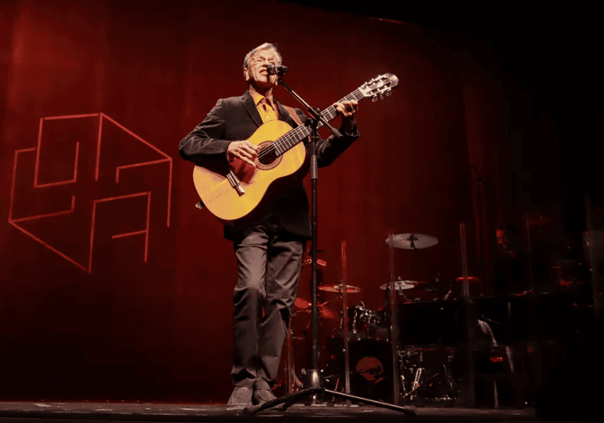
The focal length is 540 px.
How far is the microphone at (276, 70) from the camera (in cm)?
226.8
